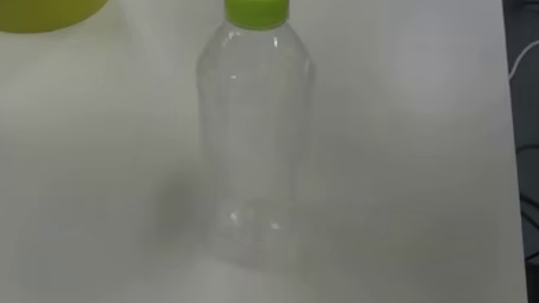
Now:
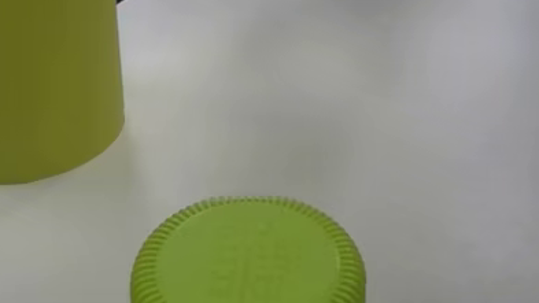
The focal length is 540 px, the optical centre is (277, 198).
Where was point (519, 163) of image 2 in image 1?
[399, 3]
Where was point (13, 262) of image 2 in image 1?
[59, 82]
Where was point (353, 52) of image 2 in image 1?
out of view
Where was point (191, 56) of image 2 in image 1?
out of view
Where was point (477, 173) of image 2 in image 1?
[370, 10]
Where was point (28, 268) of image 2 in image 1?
[70, 85]
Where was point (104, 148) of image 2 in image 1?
[100, 5]
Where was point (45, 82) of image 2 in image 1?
out of view
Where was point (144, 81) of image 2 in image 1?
out of view
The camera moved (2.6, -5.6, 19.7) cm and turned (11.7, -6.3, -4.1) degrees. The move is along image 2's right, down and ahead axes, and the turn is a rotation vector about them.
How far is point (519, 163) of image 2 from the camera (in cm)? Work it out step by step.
In image 1: (399, 3)
Lens distortion: small
Corrected for the turn = (399, 3) rotated by (-11.7, 6.3, 4.1) degrees = (465, 127)
Disparity in x = 465 - 519 = -54 px
Pixels from centre = 465 - 277 = 188 px
Depth = (focal length * move right - pixels from centre * move ahead) / disparity = (540 * 2.6 - 188 * 19.7) / (-54) = (1404 - 3703.6) / (-54) = -2299.6 / (-54) = 42.6 cm
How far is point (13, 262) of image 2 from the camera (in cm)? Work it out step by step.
In image 1: (59, 82)
Lens distortion: small
Corrected for the turn = (59, 82) rotated by (-11.7, 6.3, 4.1) degrees = (134, 184)
Disparity in x = 134 - 13 = 121 px
Pixels from centre = 134 - 277 = -143 px
Depth = (focal length * move right - pixels from centre * move ahead) / disparity = (540 * 2.6 - (-143) * 19.7) / 121 = (1404 - (-2817.1)) / 121 = 4221.1 / 121 = 34.9 cm
